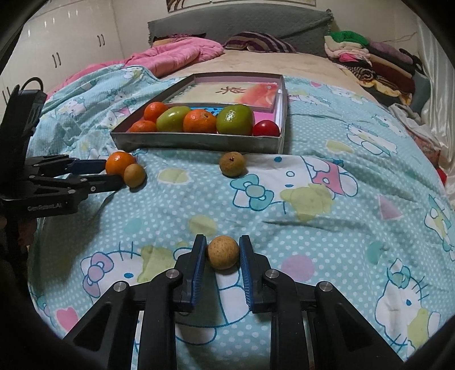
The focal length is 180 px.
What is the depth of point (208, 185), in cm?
15.3
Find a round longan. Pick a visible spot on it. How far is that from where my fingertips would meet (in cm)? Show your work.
Where the fingertips would meet: pixel (225, 243), depth ≈ 12.9 cm
Round longan: pixel (223, 253), depth ≈ 10.4 cm
Forward = object depth - fingertip depth = 10.4 - 12.9 = -2.5 cm
Right of the fingertips ≈ -0.2 cm
Down from the fingertips ≈ -0.1 cm
Total distance = sqrt(forward^2 + right^2 + down^2) = sqrt((-2.5)^2 + (-0.2)^2 + (-0.1)^2) = 2.5 cm
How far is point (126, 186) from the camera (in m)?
0.170
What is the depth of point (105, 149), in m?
0.222
